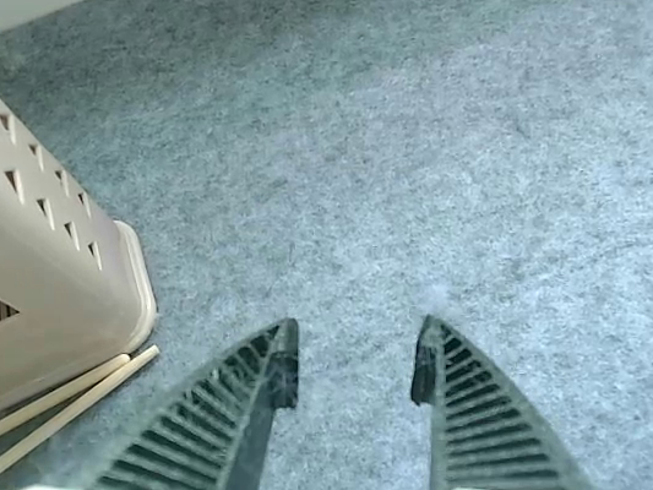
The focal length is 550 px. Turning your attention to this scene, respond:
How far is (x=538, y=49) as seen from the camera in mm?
290

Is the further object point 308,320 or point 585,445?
point 308,320

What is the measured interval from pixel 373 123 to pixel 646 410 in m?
0.175

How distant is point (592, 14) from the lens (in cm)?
29.6

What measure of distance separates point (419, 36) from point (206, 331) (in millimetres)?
199

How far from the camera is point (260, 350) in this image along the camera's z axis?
0.394 ft

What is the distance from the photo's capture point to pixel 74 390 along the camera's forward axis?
9.26 inches

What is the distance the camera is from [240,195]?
10.86 inches

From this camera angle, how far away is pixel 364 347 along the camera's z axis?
22.8 centimetres

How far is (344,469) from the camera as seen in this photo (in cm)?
20.8

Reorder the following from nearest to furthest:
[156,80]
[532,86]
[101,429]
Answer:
[101,429], [532,86], [156,80]

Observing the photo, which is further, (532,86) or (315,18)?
(315,18)

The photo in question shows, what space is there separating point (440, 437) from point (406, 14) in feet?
0.930

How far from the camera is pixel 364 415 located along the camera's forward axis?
0.216m

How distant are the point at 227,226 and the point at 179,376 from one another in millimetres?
74

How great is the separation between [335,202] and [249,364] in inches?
6.19

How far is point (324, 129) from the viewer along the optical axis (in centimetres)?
28.8

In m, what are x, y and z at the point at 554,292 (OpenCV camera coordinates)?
(0.093, 0.019, 0.226)

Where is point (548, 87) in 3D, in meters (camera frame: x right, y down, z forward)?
(0.112, -0.080, 0.277)

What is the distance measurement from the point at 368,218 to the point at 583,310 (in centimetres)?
9.9

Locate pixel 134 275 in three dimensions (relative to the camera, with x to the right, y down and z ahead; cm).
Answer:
(-8.7, 1.4, 25.2)

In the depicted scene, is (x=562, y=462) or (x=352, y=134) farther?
(x=352, y=134)

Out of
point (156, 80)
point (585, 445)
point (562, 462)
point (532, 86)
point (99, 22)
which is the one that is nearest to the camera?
point (562, 462)
